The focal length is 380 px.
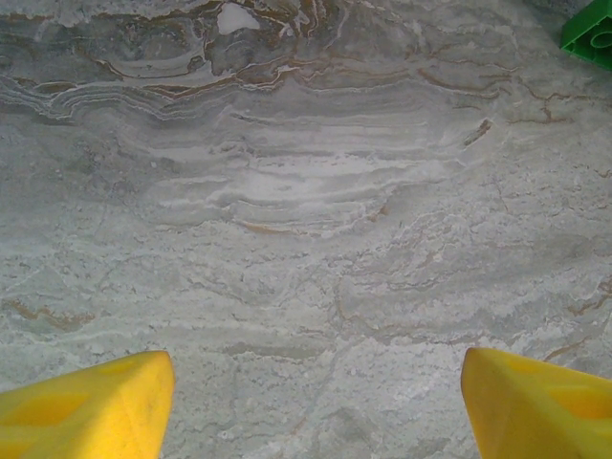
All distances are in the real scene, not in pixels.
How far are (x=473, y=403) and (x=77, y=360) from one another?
0.155m

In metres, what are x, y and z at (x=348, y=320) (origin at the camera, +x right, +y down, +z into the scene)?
(0.019, 0.045, 0.184)

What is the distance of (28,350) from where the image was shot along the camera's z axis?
0.155m

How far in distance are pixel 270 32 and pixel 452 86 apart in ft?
0.357

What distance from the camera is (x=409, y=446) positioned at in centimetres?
18.1

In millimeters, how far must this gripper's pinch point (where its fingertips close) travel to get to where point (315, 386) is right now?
92

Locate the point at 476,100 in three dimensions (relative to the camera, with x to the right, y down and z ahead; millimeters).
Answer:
(98, -76, 220)

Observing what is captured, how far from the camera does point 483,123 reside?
0.716 feet

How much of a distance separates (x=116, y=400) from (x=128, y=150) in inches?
5.37

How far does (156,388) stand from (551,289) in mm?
212

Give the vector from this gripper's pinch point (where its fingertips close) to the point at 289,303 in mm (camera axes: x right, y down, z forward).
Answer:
(-12, 0, 87)

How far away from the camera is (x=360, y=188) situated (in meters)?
0.196

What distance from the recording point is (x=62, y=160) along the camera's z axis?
0.169 meters

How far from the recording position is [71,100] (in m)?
0.174

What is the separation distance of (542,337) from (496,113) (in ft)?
0.428

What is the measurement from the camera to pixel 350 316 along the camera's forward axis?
18.5 cm

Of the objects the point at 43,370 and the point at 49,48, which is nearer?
the point at 43,370

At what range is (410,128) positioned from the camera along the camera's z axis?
0.208m

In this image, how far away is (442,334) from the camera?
19.3cm

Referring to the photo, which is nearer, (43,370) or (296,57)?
(43,370)

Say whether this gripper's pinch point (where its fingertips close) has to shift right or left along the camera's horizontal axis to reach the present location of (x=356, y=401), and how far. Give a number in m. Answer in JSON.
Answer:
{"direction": "right", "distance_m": 0.020}

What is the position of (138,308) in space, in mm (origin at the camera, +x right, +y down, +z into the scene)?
(-77, 35, 166)

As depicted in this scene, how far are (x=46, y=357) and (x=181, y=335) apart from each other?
0.055 metres

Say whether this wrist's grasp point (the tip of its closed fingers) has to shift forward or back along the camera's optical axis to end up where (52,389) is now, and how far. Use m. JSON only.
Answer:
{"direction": "back", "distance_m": 0.022}
